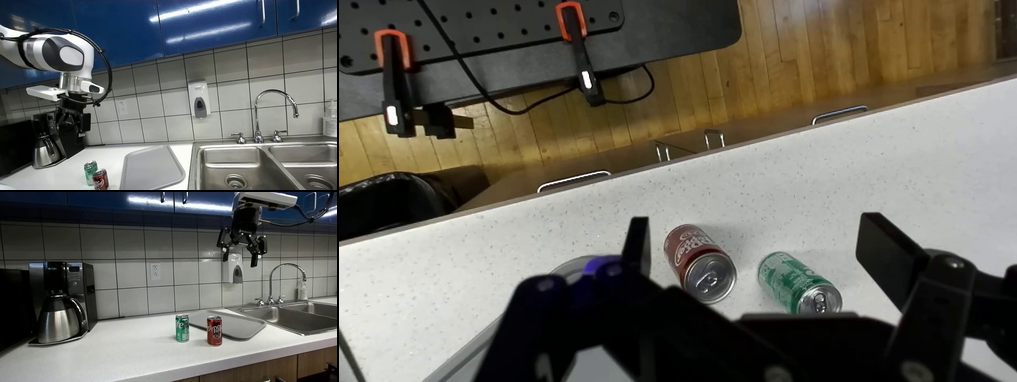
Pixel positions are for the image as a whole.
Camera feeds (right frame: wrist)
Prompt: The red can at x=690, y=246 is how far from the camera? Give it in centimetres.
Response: The red can at x=690, y=246 sits about 40.1 centimetres away.

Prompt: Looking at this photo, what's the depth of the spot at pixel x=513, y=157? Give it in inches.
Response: 48.3 inches, roughly.

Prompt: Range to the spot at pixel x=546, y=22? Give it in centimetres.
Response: Roughly 43.6 centimetres from the viewpoint.

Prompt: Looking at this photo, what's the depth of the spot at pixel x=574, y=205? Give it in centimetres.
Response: Close to 43.8 centimetres.

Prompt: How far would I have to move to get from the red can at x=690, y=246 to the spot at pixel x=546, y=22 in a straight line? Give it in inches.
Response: Best guess: 11.7 inches.

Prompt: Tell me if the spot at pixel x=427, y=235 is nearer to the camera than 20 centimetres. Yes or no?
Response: No

